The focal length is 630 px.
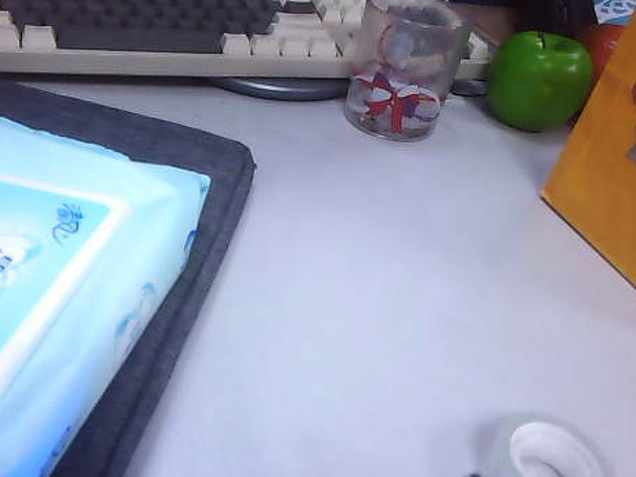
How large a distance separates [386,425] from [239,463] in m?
0.066

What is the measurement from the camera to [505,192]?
1.465ft

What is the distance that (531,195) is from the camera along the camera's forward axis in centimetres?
44.9

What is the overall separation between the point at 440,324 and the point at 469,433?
0.214 feet

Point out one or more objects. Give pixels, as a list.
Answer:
- dark mat (197, 259)

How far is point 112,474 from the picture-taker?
8.19 inches

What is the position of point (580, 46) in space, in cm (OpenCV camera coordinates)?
(20.8, -15.3, 51.4)

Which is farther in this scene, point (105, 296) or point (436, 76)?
point (436, 76)

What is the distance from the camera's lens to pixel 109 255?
0.221 meters

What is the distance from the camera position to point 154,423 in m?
0.246

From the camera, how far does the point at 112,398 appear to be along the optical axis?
226 millimetres

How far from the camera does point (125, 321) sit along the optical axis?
0.207m

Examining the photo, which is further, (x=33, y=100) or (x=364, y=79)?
(x=364, y=79)

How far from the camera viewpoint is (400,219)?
0.397 meters

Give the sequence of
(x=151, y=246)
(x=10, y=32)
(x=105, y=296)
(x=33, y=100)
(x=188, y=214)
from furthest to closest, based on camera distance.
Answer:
1. (x=10, y=32)
2. (x=33, y=100)
3. (x=188, y=214)
4. (x=151, y=246)
5. (x=105, y=296)

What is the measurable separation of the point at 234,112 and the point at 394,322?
0.748 ft

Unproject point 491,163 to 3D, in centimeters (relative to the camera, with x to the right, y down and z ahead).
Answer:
(12.9, -5.6, 47.8)

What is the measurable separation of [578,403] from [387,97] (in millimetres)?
251
